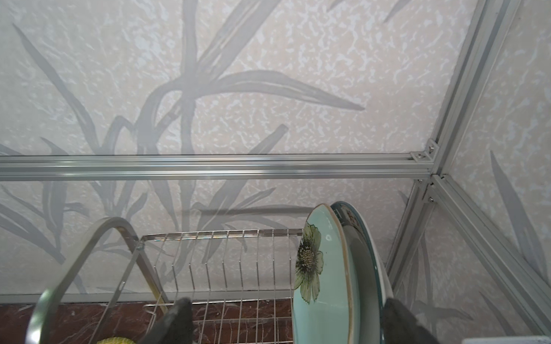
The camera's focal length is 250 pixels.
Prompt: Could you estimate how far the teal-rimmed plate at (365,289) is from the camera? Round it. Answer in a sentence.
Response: Its depth is about 0.21m.

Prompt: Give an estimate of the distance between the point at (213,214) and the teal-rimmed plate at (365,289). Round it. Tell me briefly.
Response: Around 0.40m.

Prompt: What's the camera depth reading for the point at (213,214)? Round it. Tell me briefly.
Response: 0.56m from the camera.

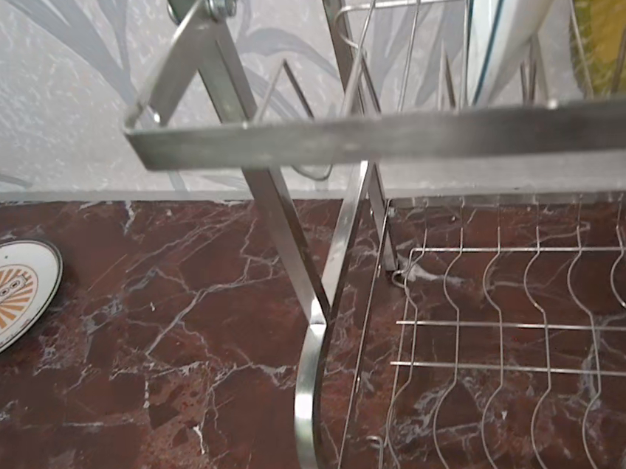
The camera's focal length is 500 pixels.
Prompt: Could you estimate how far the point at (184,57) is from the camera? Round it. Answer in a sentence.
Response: Its depth is about 0.16m.

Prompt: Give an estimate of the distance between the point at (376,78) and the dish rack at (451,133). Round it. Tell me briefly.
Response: Around 0.45m.

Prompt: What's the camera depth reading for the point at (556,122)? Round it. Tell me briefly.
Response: 0.10m from the camera.

